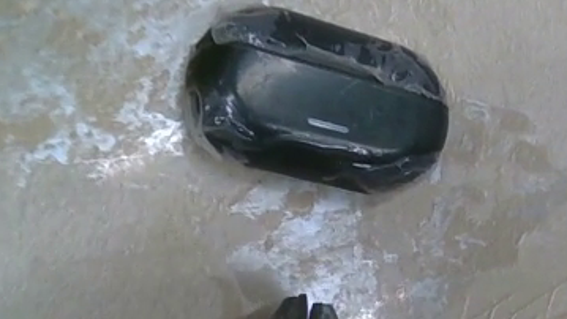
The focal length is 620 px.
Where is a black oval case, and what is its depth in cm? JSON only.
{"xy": [302, 97], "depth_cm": 14.2}
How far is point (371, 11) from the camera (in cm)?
17.4
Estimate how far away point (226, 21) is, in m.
0.14
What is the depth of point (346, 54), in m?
0.15
